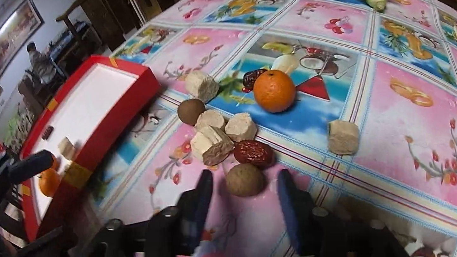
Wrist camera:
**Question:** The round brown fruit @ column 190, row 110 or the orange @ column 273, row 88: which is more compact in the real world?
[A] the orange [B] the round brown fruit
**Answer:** B

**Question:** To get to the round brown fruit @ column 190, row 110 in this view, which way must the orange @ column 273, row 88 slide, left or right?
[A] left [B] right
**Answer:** A

